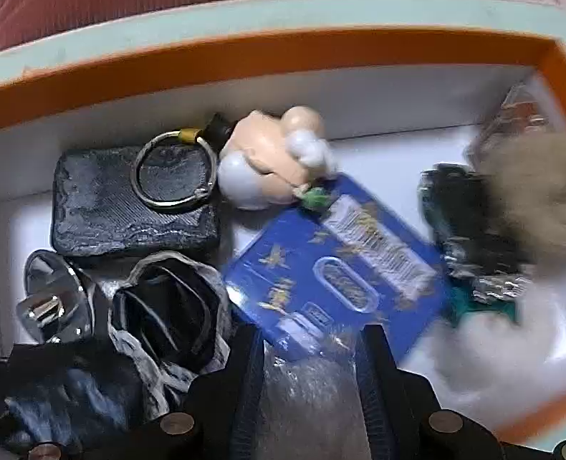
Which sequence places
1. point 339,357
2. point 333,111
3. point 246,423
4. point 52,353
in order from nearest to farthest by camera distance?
point 246,423 < point 52,353 < point 339,357 < point 333,111

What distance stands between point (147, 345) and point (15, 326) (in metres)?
0.067

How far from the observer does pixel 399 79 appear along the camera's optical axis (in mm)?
155

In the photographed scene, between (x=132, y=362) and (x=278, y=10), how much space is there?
18.2 centimetres

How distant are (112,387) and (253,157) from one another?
8.2 centimetres

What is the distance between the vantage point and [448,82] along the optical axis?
0.163 meters

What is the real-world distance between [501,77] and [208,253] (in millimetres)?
139

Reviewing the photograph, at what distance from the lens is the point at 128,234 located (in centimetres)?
13.2

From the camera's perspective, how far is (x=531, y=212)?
123 mm

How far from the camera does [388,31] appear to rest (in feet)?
0.433

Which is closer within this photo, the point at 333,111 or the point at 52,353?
the point at 52,353

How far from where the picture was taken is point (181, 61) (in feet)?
0.405

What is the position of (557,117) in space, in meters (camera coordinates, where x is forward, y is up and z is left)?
(0.153, 0.047, -0.114)

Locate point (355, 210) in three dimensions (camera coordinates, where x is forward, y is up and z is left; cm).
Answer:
(15.1, 0.7, -2.5)

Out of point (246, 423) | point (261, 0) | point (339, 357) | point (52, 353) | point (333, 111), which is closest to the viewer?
point (246, 423)

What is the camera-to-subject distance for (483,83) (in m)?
0.166

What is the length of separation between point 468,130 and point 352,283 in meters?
0.107

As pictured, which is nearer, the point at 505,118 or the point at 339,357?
the point at 339,357

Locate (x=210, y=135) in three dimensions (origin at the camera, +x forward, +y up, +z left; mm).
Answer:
(145, 32, 25)

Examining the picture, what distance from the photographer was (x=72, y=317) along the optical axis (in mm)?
122

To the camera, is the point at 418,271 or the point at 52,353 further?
the point at 418,271

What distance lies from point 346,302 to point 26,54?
195 millimetres

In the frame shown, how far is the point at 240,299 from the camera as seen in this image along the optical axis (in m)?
0.134
